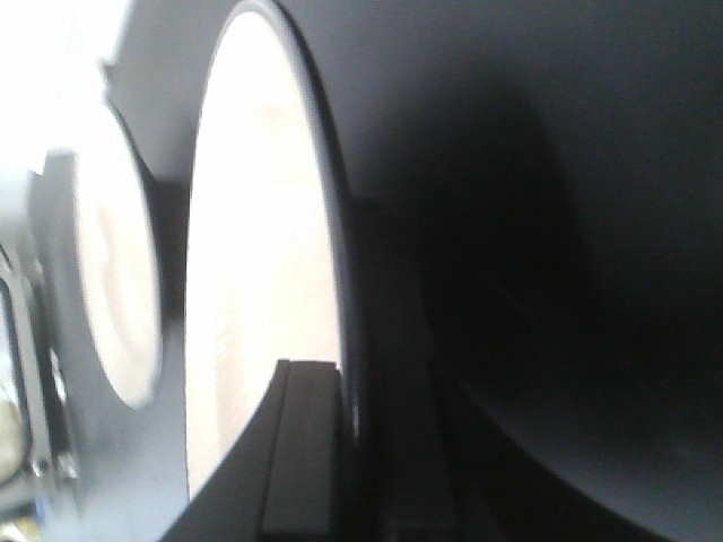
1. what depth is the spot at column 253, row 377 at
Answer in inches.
9.1 in.
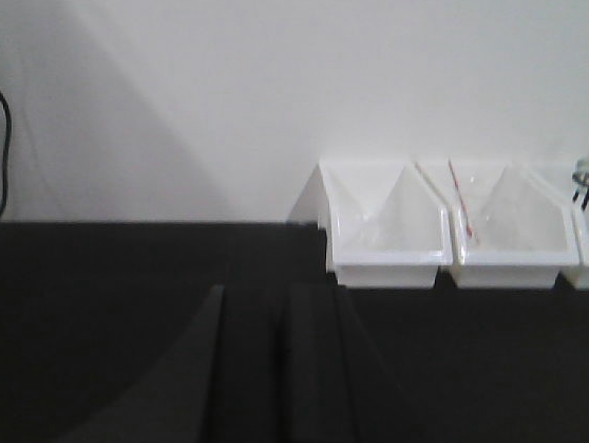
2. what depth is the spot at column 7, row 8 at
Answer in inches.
28.9 in.
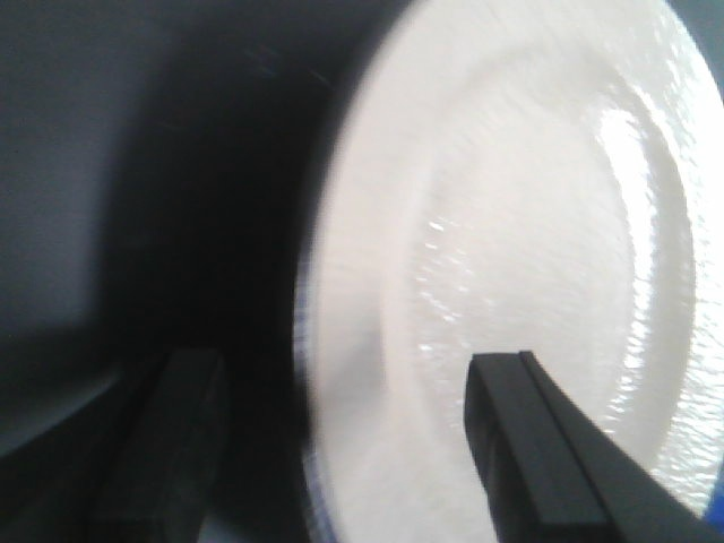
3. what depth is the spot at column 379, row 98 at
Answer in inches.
5.2 in.
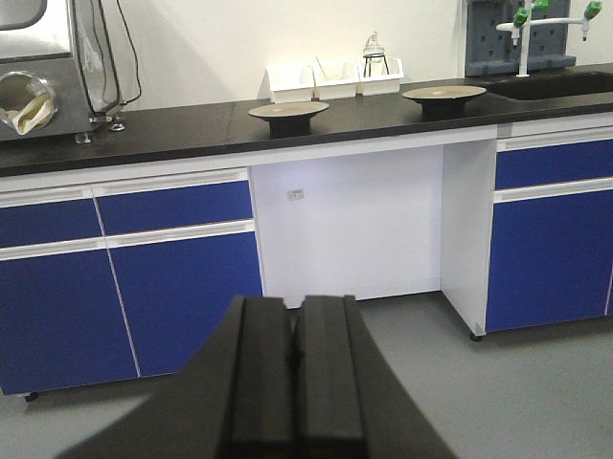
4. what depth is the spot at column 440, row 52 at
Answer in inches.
73.3 in.
